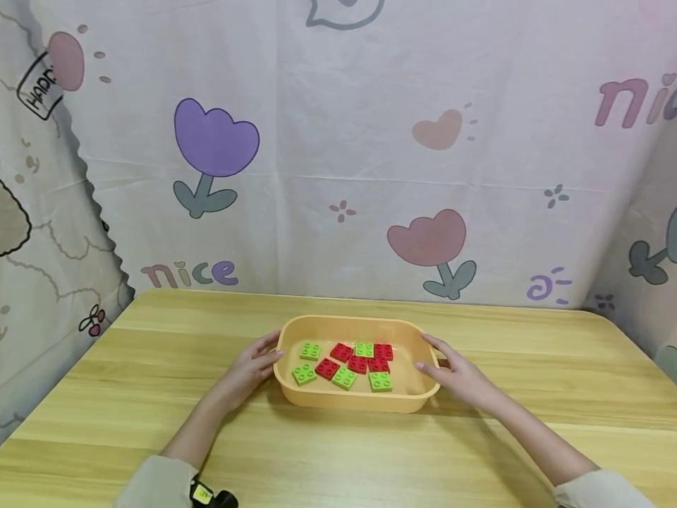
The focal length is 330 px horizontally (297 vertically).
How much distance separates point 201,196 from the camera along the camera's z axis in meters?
0.59

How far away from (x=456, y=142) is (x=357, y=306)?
1.254ft

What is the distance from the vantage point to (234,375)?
42.8 centimetres

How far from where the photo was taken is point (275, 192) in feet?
1.96

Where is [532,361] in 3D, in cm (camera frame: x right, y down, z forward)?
(33.6, 20.7, 59.1)

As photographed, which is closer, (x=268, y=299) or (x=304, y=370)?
(x=304, y=370)

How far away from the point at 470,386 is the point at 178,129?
61.3 cm

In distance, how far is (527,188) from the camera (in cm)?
60.1

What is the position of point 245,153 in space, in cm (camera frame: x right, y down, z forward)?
(-15.9, -19.0, 54.6)

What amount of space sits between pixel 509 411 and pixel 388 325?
0.22 meters

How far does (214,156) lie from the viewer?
549 mm

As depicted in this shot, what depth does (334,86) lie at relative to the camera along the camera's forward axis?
50.3cm

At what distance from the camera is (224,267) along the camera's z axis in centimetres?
68.2

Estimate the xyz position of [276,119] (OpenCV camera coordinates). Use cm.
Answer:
(-10.1, -24.4, 52.7)

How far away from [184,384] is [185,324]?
14.8 cm

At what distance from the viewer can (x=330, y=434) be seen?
46.1 cm

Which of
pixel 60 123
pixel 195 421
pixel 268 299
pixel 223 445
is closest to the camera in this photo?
pixel 195 421

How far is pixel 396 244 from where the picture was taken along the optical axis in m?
0.66

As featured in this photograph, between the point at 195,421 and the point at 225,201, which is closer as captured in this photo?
the point at 195,421

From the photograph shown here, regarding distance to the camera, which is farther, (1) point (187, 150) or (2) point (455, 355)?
(1) point (187, 150)

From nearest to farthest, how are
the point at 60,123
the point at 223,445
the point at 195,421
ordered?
the point at 195,421, the point at 223,445, the point at 60,123

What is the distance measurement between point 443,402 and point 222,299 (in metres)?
0.47

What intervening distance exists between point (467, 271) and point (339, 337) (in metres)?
0.31
